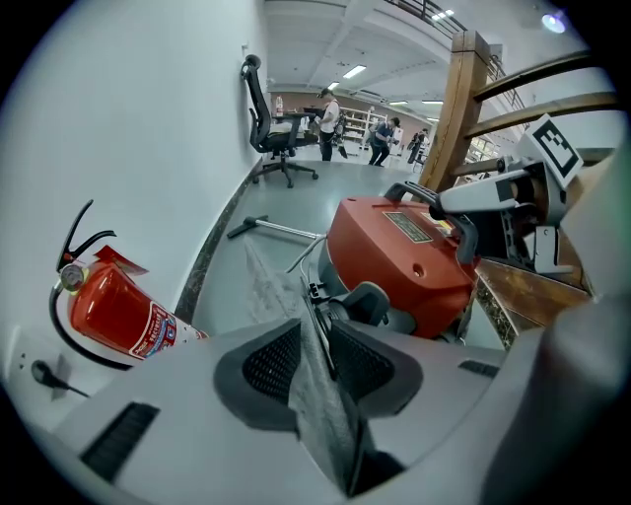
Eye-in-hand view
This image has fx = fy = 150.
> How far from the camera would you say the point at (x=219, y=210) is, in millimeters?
The depth is 743 mm.
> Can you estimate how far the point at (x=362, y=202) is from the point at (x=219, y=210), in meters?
Roughly 0.842 m in a straight line.
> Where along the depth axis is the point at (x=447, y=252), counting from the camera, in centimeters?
It's 13.3 cm away.
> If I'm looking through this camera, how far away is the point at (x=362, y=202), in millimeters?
It's roughly 180 mm from the lens.
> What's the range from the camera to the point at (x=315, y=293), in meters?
Maybe 0.197 m.
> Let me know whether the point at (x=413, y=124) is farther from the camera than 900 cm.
Nope.
